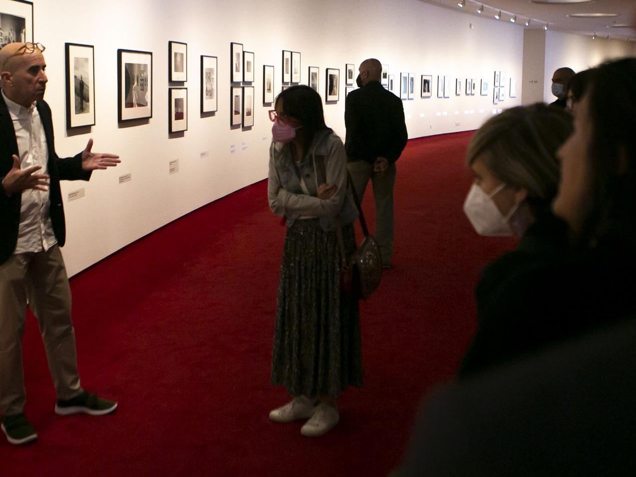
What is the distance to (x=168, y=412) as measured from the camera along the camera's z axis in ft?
17.4

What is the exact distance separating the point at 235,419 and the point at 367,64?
517 centimetres

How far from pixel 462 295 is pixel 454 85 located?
2621 cm

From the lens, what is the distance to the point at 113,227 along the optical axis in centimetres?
971

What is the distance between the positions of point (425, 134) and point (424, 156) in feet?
25.9

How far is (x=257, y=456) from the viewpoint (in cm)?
467

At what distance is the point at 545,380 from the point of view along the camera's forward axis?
1.53 feet

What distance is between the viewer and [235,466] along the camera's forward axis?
4.55 metres

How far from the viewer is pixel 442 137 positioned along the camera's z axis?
102ft

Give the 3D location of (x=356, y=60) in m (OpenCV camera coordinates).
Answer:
(1.10, -5.09, 22.28)

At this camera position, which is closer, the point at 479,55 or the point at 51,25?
the point at 51,25

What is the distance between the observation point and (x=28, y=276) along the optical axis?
502 cm

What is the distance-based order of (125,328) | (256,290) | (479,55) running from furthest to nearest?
(479,55) > (256,290) > (125,328)

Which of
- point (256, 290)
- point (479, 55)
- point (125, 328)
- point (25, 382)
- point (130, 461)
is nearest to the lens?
point (130, 461)

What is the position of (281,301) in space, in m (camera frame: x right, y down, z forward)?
(-0.23, 0.39, 4.93)

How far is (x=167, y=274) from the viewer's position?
8.99 meters

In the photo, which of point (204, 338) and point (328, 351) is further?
point (204, 338)

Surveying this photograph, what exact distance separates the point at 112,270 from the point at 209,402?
4.10 meters

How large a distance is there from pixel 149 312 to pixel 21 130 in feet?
9.61

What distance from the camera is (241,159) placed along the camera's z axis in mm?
15386

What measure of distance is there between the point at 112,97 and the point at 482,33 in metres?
29.6

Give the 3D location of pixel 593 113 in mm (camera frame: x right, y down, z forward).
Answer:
(581, -262, 1631)

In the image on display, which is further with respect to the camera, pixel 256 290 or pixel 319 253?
pixel 256 290
